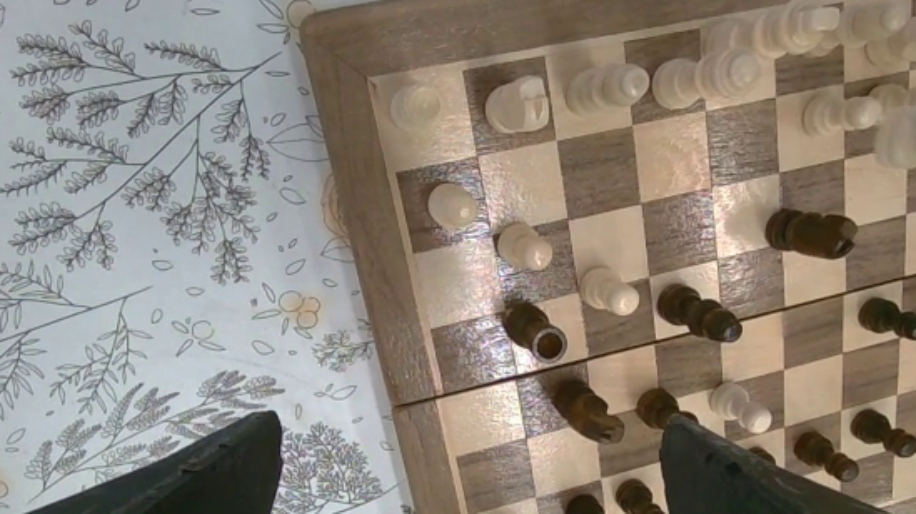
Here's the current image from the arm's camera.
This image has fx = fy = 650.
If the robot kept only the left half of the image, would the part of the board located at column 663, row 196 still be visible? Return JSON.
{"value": "no"}
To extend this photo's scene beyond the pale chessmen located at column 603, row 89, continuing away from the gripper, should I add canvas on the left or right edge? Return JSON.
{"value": "right"}
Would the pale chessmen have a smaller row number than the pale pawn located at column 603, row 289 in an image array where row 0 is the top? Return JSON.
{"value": "yes"}
